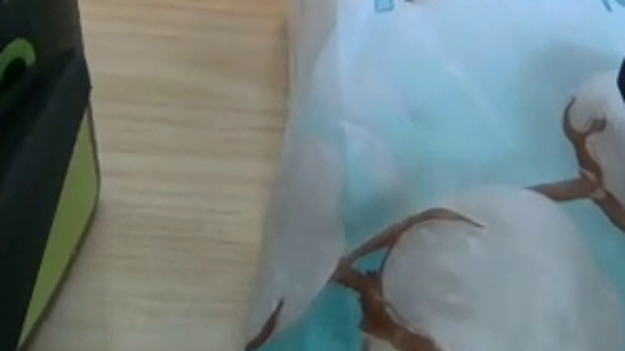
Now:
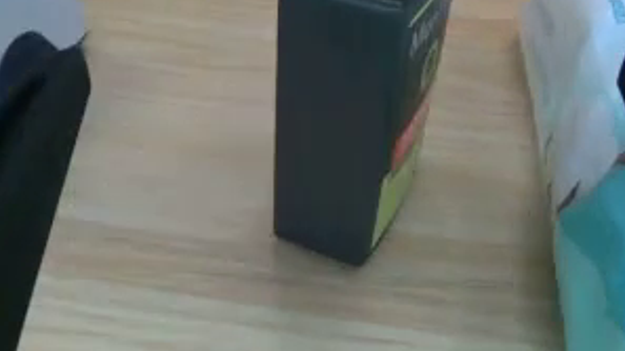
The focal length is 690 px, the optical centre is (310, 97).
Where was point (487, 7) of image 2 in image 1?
out of view
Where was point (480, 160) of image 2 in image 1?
[207, 209]
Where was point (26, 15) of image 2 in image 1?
out of view
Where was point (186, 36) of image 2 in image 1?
out of view
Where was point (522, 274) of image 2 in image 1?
out of view
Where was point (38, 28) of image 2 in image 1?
out of view
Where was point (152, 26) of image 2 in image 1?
out of view
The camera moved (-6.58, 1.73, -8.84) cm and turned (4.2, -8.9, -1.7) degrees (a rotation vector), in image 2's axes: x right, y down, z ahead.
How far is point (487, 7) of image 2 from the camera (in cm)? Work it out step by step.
Match in image 1: out of view, so can't triangulate
Estimated depth ≈ 34.8 cm
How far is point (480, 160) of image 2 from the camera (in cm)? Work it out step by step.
Match in image 1: (207, 209)
Lens distortion: small
With the camera's turn undone = (207, 209) rotated by (-4.2, 8.9, 1.7) degrees = (310, 259)
Parallax in x = 310 − 480 = -170 px
Pixels from centre = 310 − 310 = 0 px
Depth = (focal length × move right − pixels from centre × move ahead) / parallax = (690 × (-6.58) − 0 × (-8.84)) / (-170) = (-4540.2 − 0) / (-170) = -4540.2 / (-170) = 26.7 cm
